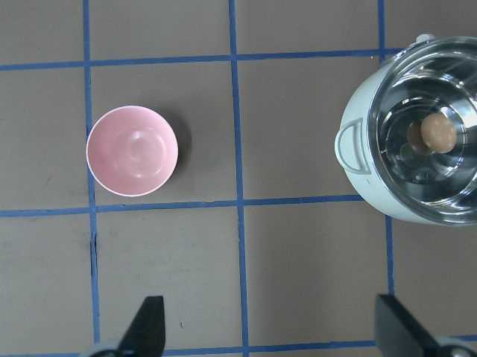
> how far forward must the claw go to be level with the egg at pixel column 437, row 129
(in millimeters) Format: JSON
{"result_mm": 329}
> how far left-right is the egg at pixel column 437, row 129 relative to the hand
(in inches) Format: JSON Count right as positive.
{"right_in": 10.3}
